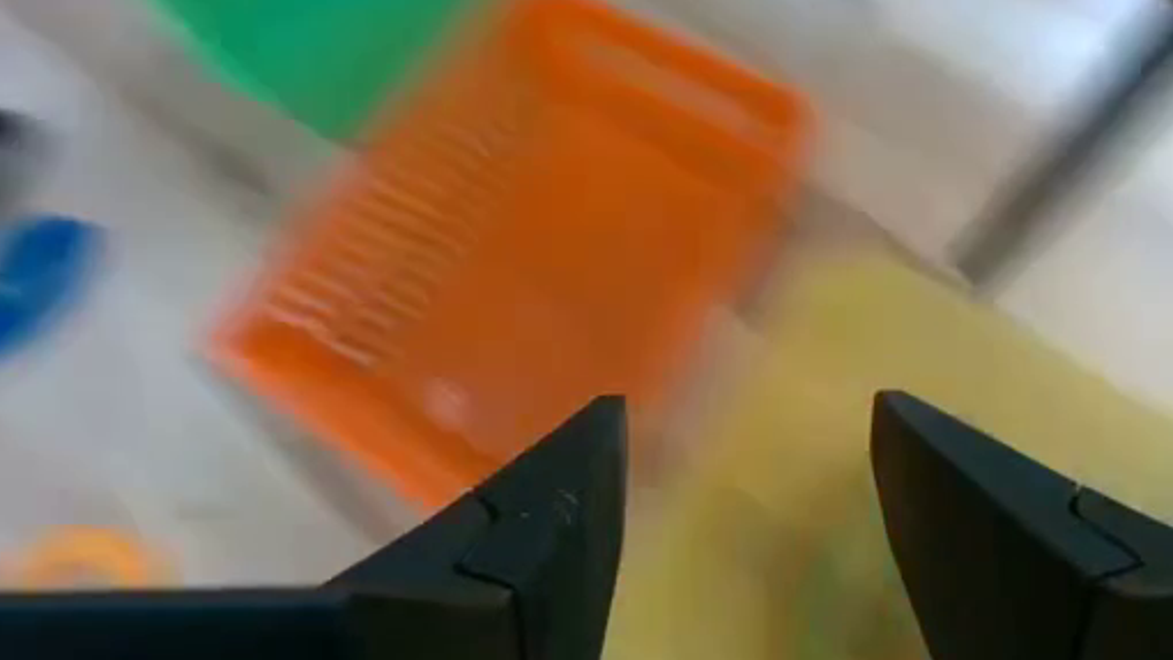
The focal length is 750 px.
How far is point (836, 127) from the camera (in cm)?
28.1
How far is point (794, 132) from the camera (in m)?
0.216
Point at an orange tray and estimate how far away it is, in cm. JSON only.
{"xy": [507, 267], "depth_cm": 26.5}
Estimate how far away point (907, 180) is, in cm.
27.1
